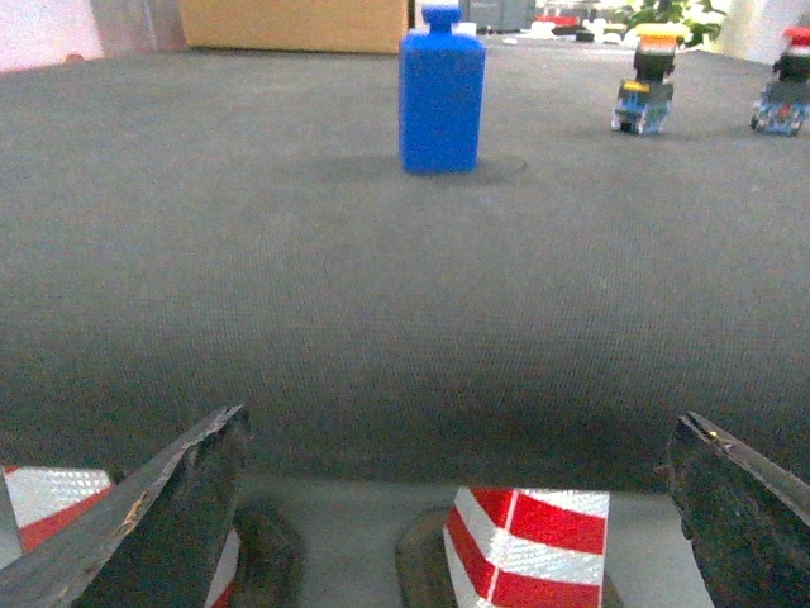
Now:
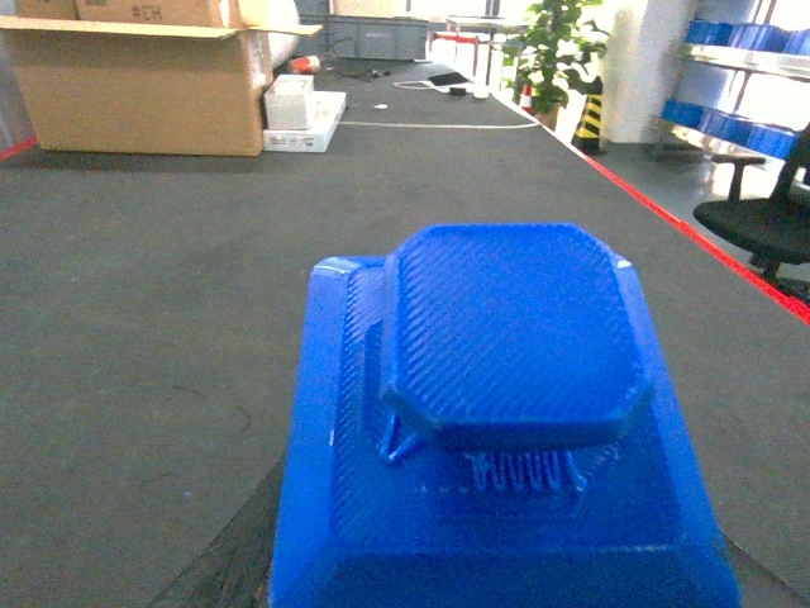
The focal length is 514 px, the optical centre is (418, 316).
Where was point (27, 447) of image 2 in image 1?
[254, 164]
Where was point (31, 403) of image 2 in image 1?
[244, 144]
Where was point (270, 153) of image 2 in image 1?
hidden
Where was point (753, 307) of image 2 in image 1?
out of view
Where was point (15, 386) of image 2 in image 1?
[222, 136]
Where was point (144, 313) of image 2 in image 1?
[340, 111]
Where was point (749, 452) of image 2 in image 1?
out of view
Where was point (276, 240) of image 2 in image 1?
hidden
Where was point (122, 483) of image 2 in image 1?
[383, 186]
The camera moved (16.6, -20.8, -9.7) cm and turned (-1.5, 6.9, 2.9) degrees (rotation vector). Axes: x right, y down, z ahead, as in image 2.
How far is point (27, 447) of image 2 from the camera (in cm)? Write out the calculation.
Same point in image 1: (254, 164)
Lens distortion: small
Corrected for the turn = (254, 164) rotated by (1.5, -6.9, -2.9) degrees = (173, 152)
Parallax in y = 152 - 447 = -295 px
Pixels from centre = 152 - 316 = -164 px
Depth = (focal length * move down - pixels from centre * move ahead) / parallax = (514 * (-20.8) - (-164) * (-9.7)) / (-295) = (-10691.2 - 1590.8) / (-295) = -12282 / (-295) = 41.6 cm
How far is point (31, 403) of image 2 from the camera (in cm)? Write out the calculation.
Same point in image 1: (244, 144)
Lens distortion: small
Corrected for the turn = (244, 144) rotated by (1.5, -6.9, -2.9) degrees = (160, 131)
Parallax in y = 131 - 403 = -272 px
Pixels from centre = 131 - 316 = -185 px
Depth = (focal length * move down - pixels from centre * move ahead) / parallax = (514 * (-20.8) - (-185) * (-9.7)) / (-272) = (-10691.2 - 1794.5) / (-272) = -12485.7 / (-272) = 45.9 cm
